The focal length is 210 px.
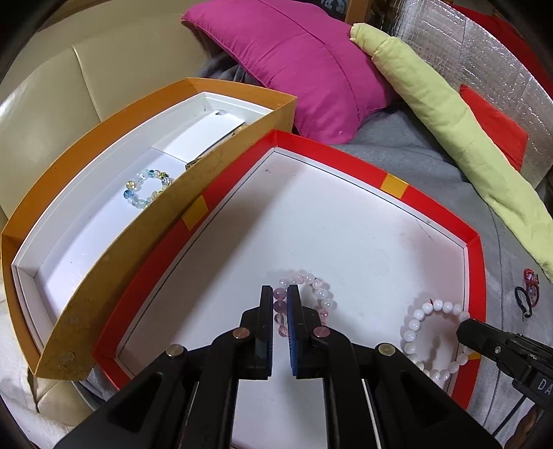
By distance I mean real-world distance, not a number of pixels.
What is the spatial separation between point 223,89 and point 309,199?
0.21 meters

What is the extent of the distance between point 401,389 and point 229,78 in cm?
43.0

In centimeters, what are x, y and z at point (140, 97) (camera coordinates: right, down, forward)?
(-20.9, -21.6, 22.4)

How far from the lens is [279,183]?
0.20m

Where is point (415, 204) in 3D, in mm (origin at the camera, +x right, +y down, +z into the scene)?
(146, -34, 185)

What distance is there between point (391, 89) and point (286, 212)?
0.36 m

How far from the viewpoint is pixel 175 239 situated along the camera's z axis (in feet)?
0.47

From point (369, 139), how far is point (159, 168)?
0.974 feet

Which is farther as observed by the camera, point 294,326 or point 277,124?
point 277,124

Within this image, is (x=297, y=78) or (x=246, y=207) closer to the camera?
(x=246, y=207)

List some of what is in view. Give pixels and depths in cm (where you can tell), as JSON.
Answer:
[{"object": "pink bead bracelet", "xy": [323, 294]}, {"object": "green cloth roll", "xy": [449, 131]}, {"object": "magenta cushion", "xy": [304, 69], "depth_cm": 22.0}, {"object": "blue-and-yellow glass bead bracelet", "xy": [149, 188]}, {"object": "red-rimmed box", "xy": [478, 272]}, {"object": "white bead bracelet", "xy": [413, 325]}]

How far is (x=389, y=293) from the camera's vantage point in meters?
0.15

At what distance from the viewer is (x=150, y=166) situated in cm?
20.0

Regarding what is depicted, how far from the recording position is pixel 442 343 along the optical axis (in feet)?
0.40

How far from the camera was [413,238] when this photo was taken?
0.18 meters

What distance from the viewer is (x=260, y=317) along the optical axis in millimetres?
92

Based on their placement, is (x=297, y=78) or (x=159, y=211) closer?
(x=159, y=211)

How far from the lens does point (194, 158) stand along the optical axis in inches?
8.26
